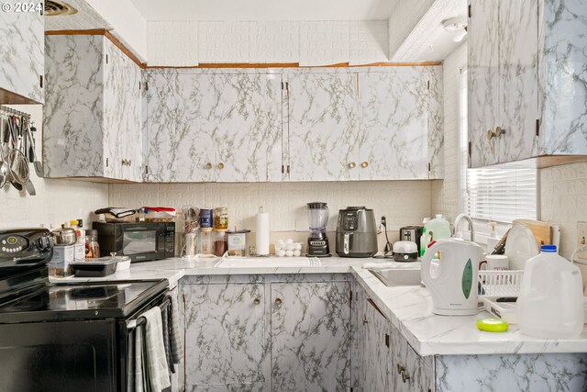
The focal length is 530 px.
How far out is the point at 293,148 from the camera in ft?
12.2

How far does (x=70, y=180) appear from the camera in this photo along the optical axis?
3.31 meters

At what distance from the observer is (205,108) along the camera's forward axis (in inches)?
145

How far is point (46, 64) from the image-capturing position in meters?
3.05

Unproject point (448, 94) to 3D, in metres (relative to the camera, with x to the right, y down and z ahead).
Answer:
(1.06, -0.70, 3.67)

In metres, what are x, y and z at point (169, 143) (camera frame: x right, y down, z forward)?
(-0.86, -0.36, 3.70)

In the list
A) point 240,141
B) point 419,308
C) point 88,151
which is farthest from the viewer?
point 240,141

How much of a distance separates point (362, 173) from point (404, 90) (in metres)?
0.64

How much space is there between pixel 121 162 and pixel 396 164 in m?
1.84

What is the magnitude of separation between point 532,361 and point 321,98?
244 centimetres

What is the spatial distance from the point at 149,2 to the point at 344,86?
1392 mm

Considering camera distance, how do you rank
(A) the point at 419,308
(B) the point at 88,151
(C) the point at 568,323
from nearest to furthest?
1. (C) the point at 568,323
2. (A) the point at 419,308
3. (B) the point at 88,151

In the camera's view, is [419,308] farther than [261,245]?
No

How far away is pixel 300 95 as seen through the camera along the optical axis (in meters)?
3.71

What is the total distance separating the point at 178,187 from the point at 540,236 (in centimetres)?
259

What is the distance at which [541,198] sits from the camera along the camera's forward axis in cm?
238

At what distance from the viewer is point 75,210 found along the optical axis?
337 centimetres

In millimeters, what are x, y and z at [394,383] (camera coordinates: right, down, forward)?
(405, 747, 2129)

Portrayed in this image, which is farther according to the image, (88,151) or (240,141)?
(240,141)

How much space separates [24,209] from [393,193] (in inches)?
99.2

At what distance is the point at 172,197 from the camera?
400 cm

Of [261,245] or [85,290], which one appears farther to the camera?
[261,245]

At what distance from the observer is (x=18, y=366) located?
188cm
